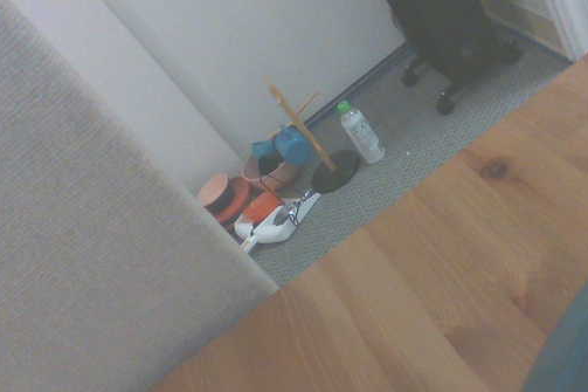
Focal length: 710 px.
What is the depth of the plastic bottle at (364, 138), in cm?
222.1
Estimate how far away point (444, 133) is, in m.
2.166
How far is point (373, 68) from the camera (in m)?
2.639
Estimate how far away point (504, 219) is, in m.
0.502
